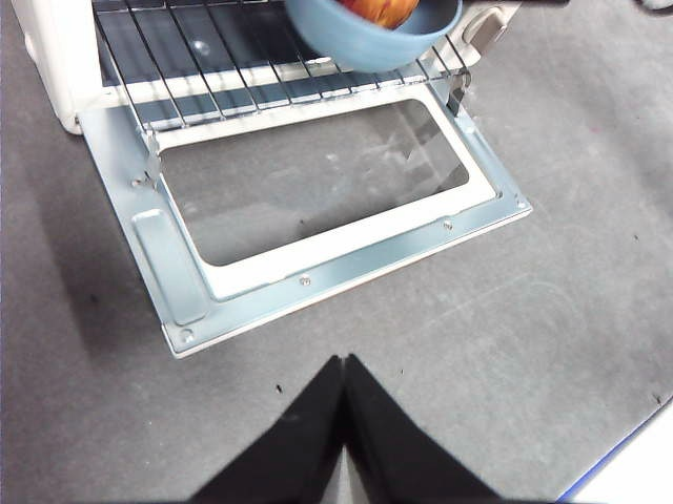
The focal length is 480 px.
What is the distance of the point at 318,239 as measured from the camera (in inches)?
12.10

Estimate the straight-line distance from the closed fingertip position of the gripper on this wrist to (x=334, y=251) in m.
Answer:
0.188

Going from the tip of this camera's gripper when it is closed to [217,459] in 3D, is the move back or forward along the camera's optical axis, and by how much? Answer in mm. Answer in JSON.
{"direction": "forward", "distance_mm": 155}

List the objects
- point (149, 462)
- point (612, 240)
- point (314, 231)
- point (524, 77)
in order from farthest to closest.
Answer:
point (524, 77) > point (612, 240) > point (314, 231) > point (149, 462)

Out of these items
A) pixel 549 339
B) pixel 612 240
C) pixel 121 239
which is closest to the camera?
pixel 121 239

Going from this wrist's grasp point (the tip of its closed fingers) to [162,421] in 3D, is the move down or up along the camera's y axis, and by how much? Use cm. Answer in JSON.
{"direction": "down", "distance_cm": 6.8}

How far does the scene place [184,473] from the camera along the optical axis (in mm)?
270

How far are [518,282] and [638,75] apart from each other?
417 millimetres

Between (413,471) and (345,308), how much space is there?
27.6cm

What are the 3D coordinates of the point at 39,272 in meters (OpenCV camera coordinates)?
(-0.184, 0.012, 0.289)

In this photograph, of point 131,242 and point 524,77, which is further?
point 524,77

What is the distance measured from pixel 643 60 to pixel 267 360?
66.2cm

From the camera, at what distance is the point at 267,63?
13.31 inches

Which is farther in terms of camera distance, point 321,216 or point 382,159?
point 382,159

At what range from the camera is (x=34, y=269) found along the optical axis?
0.289 meters

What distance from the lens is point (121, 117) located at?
0.309 metres

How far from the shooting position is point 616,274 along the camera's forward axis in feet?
1.489

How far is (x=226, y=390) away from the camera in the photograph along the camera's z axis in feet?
0.969

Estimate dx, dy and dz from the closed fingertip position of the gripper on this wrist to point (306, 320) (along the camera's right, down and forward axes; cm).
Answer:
(-2.7, 1.8, 20.9)

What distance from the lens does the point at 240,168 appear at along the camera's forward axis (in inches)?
14.46

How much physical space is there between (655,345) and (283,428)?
45.4cm

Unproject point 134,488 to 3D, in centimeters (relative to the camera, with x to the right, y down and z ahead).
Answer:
(-11.3, 12.7, 25.8)

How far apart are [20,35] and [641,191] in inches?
23.52

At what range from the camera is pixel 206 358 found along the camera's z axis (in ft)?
0.983

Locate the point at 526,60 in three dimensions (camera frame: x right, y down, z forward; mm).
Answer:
(210, -224, 556)

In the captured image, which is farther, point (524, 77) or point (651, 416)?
point (524, 77)

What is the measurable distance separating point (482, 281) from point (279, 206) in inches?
7.00
